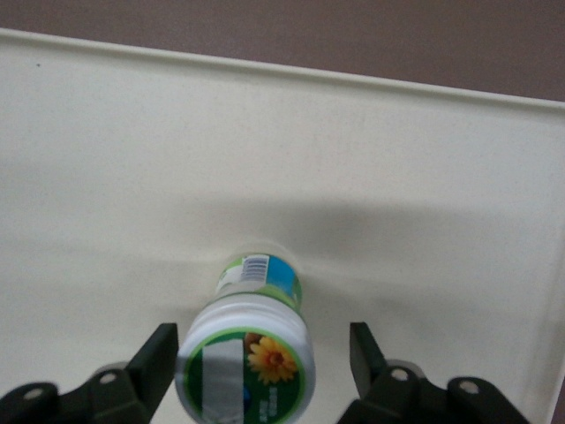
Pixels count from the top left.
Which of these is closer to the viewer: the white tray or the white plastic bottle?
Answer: The white plastic bottle.
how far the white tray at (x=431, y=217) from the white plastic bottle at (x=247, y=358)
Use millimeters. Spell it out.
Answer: One hundred thirty-nine millimetres.
